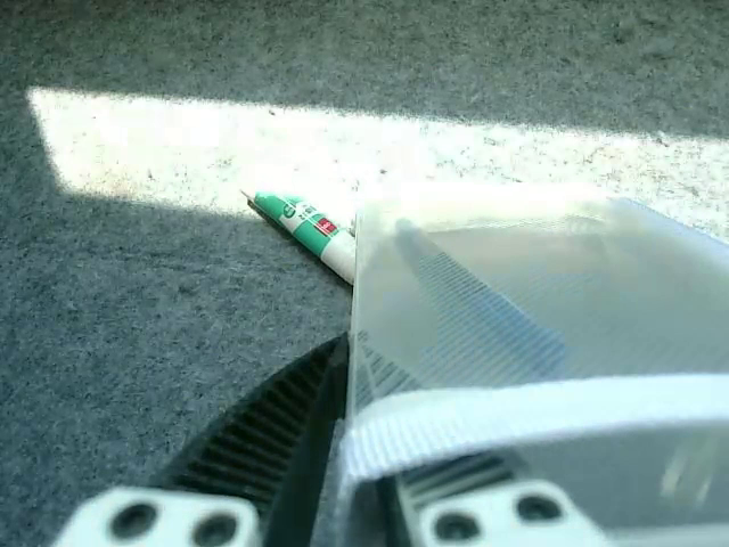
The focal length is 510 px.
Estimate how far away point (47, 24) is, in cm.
31.2
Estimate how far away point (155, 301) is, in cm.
27.5
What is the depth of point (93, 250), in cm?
28.3
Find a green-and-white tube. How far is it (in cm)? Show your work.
Pixel: (330, 242)
Opposite edges: (297, 238), (319, 211)
Apparent size = sqrt((319 - 297)^2 + (238 - 211)^2) = 35 px
Actual size ≈ 1.8 cm
Depth = focal length * actual size / apparent size = 510 * 1.8 / 35 = 26.2 cm
